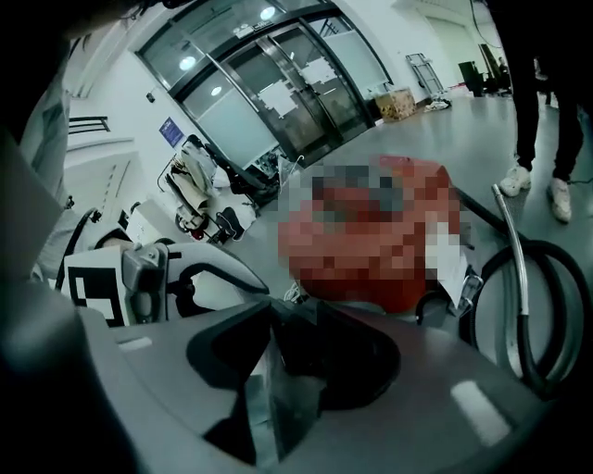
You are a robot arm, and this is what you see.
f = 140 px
Operator: Pixel (373, 147) closer than 300 centimetres to the lens? (yes/no)
Robot: yes
Operator: From where this photo was taken, how far away is pixel (177, 140)? Roughly is fine. Write numbers in words.
Robot: one hundred sixty-four centimetres
Operator: Not the pixel distance, the real one: how far is pixel (262, 184) from pixel (373, 147)? Roughly is fine. Write numbers in words.
Robot: one hundred seventy centimetres
Operator: Between pixel (269, 201) and pixel (386, 150), which is nearer the lens?
Robot: pixel (386, 150)
Operator: In this picture, how far from the camera is pixel (265, 134)? Roughly is fine. Write numbers in words.
Robot: two hundred fifteen centimetres
